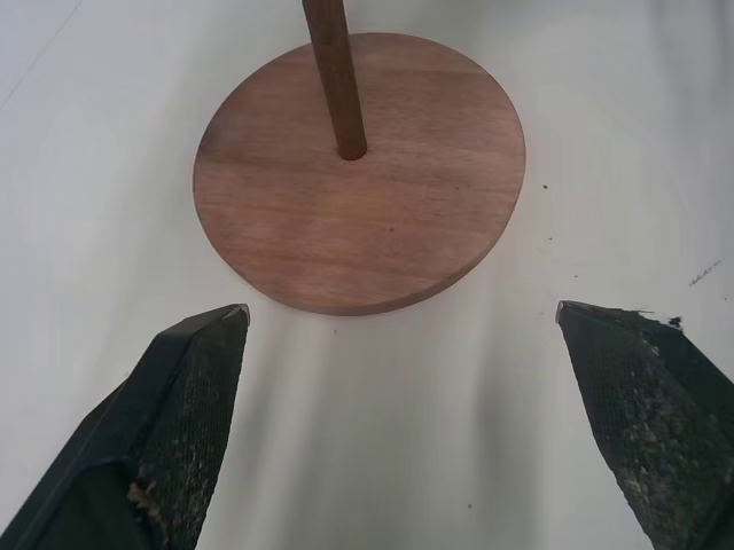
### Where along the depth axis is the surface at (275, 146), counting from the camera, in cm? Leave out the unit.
20.0

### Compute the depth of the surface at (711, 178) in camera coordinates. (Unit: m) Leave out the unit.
0.179

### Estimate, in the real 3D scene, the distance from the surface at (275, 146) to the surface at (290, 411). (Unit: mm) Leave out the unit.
114

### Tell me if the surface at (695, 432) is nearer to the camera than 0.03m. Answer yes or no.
No

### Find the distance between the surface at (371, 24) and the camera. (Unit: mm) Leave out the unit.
237

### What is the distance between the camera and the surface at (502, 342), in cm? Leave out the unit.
16.2

